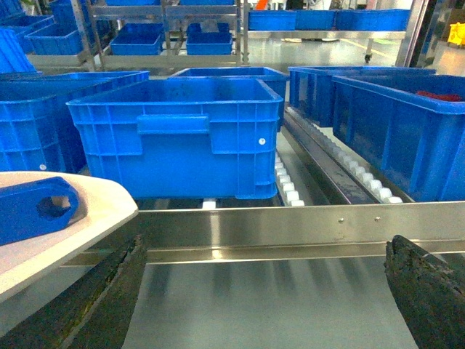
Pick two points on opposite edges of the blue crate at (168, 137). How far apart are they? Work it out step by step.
Real size ≈ 29.6 cm
Edge pixels: (81, 137), (275, 138)
Size in pixels = √((275 − 81)² + (138 − 137)²) = 194 px
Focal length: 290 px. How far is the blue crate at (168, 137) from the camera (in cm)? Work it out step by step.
Distance from the camera = focal length × real size / size in pixels = 290 × 29.6 / 194 = 44.2 cm
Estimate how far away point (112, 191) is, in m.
0.294
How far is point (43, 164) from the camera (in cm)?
49.1
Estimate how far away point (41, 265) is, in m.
0.213
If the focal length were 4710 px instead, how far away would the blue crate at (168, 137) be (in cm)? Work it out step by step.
Distance from the camera = focal length × real size / size in pixels = 4710 × 29.6 / 194 = 718.6 cm
